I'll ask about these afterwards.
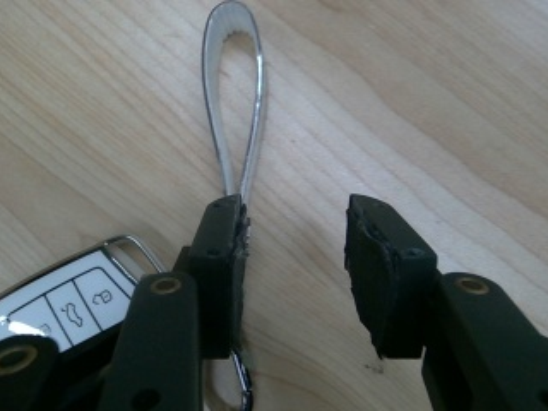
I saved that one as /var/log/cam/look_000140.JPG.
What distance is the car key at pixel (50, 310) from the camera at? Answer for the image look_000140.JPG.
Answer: The depth of the car key at pixel (50, 310) is 12.1 cm.
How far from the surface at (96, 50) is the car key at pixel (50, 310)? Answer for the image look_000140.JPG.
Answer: The surface at (96, 50) lies at a distance from the car key at pixel (50, 310) of about 9.7 cm.
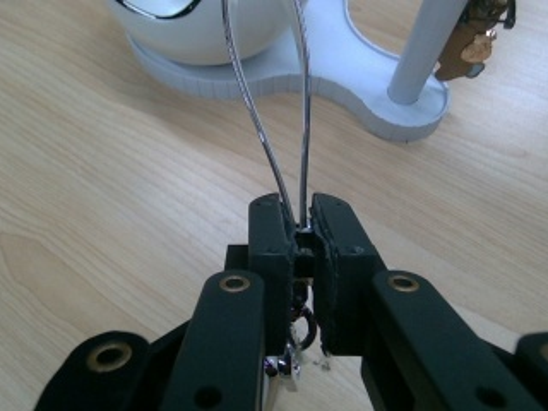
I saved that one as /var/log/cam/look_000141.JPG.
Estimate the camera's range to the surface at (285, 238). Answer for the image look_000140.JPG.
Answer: From the lens, the surface at (285, 238) is about 13.5 cm away.
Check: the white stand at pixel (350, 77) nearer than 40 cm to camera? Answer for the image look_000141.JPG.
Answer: Yes
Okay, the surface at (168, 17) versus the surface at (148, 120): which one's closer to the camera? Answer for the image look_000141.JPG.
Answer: Out of the surface at (168, 17) and the surface at (148, 120), closest to the camera is the surface at (168, 17).
